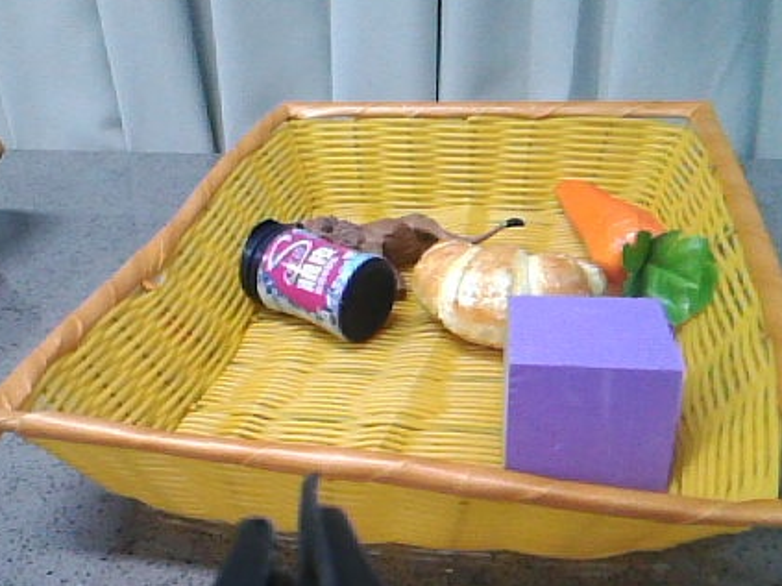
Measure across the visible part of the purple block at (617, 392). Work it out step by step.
Actual span ≈ 6.0 cm
Edges: (508, 389), (681, 394)
Span in the image = √((681 - 508)² + (394 - 389)²) = 173 px
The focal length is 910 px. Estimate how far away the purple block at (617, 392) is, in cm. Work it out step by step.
Distance from the camera = focal length × actual span / span in the image = 910 × 6.0 / 173 = 31.6 cm
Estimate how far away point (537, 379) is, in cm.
33.6
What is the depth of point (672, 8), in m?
0.660
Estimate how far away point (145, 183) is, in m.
0.750
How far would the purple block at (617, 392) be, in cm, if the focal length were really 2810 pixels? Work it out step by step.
Distance from the camera = focal length × actual span / span in the image = 2810 × 6.0 / 173 = 97.5 cm
